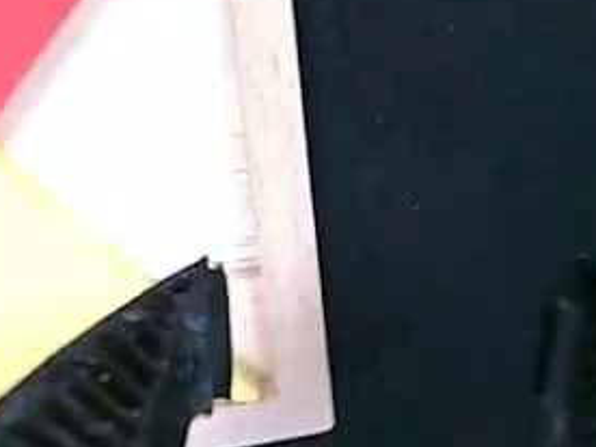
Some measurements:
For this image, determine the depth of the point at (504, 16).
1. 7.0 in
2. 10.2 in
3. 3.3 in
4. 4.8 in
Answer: 1
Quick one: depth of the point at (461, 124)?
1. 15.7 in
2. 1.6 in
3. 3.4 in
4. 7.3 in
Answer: 4
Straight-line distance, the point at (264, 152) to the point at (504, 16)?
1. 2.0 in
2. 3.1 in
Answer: 1
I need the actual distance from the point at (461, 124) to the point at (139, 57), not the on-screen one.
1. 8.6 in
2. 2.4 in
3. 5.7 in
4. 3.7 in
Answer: 2
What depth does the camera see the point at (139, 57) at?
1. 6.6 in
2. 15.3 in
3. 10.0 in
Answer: 1
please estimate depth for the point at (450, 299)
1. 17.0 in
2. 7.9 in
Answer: 2
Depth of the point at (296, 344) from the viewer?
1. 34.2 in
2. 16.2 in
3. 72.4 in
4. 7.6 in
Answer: 4
